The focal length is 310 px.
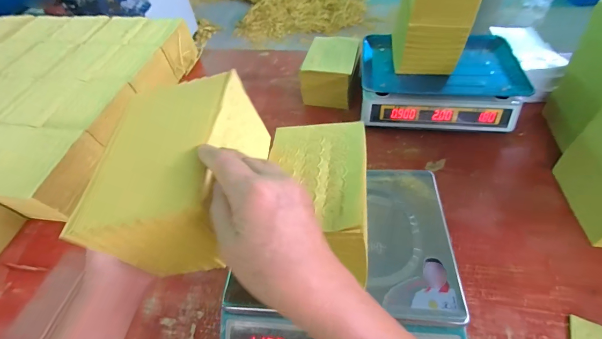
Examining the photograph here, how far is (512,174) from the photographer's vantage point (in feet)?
1.98

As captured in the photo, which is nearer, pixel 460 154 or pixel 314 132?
pixel 314 132

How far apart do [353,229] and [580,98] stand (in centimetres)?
57.4

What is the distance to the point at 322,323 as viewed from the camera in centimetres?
19.3

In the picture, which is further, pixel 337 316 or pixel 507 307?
pixel 507 307

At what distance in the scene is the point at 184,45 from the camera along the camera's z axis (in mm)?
908

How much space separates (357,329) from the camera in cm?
19.5

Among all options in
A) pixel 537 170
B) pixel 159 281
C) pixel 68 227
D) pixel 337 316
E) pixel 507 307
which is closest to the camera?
pixel 337 316

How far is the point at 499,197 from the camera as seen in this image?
57.3 centimetres

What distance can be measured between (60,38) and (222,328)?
0.95 m

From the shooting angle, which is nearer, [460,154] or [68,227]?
[68,227]

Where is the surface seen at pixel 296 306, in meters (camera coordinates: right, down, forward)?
(-0.003, 0.086, 0.195)

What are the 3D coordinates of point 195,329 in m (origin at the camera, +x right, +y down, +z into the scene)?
(-0.159, 0.242, 0.468)

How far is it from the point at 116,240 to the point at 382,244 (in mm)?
304

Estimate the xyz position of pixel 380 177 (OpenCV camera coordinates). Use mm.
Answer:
(126, 13, 488)

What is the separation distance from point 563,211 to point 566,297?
0.546 ft

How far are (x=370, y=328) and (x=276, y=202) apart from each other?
0.10 metres

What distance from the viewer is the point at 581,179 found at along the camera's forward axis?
0.52 metres

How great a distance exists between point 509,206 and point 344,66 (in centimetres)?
43.2

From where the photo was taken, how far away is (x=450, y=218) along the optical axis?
1.836 feet

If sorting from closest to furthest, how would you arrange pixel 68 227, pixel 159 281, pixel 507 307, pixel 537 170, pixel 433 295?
pixel 68 227
pixel 433 295
pixel 507 307
pixel 159 281
pixel 537 170

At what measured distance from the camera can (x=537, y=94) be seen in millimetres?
722

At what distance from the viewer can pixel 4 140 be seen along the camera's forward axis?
612 mm
